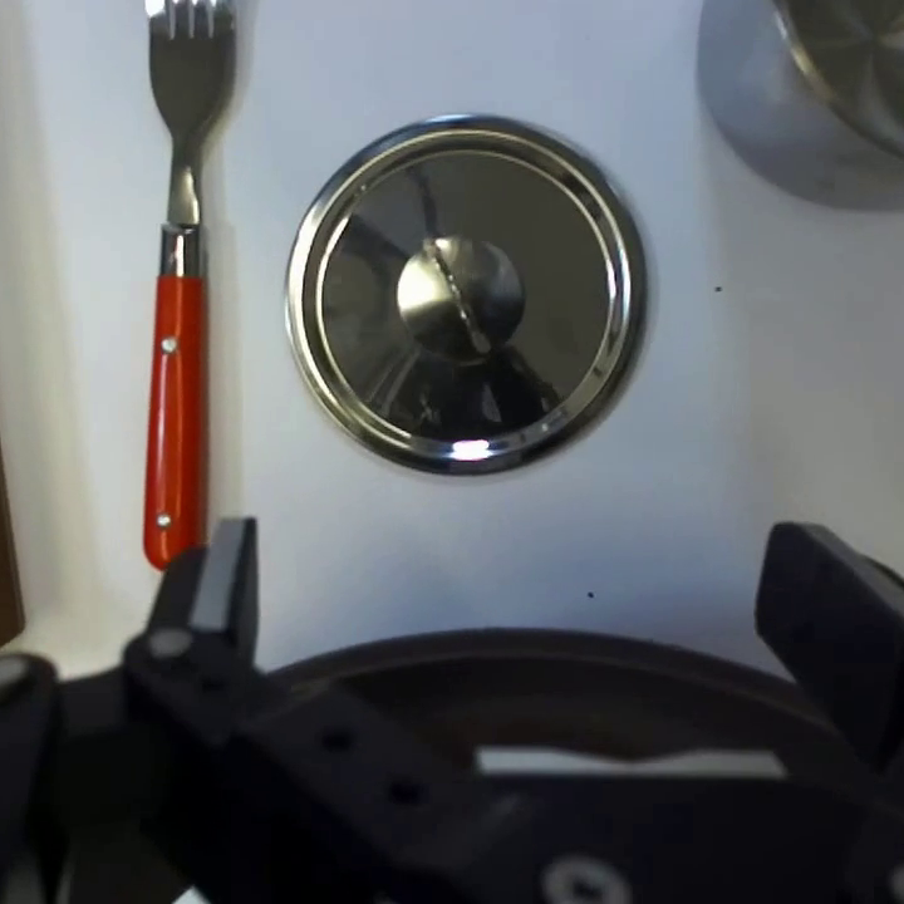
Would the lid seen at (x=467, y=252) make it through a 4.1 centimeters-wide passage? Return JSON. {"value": false}
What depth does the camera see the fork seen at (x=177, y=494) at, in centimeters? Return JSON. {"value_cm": 26.7}
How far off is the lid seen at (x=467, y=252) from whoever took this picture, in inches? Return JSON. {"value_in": 10.1}
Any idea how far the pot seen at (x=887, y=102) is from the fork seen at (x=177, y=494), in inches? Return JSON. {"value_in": 8.4}
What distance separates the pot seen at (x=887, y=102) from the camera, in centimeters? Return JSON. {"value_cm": 23.2}
